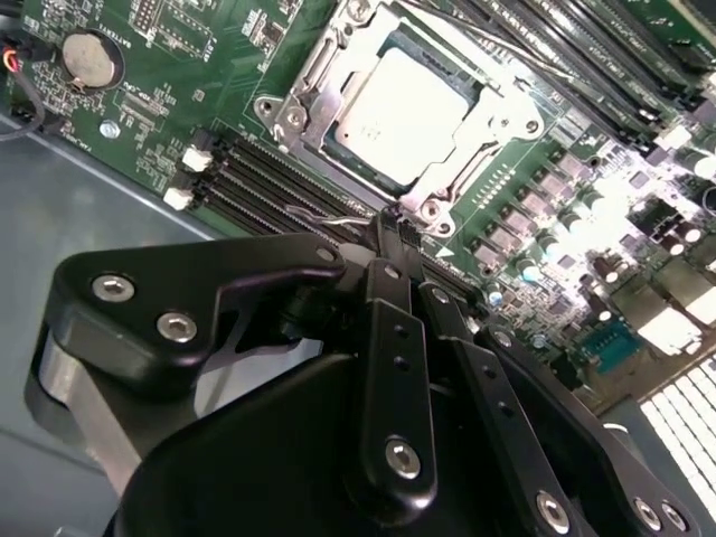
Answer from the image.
- Depth estimate for the cpu cover at pixel (316, 112), please. Give it in metres.
- 0.175m.
- whats closer to the camera point (667, 514) or the coin battery at pixel (91, 58)
- Point (667, 514).
- What's the camera depth reading for point (300, 464)? Give it in metres.
- 0.064m.
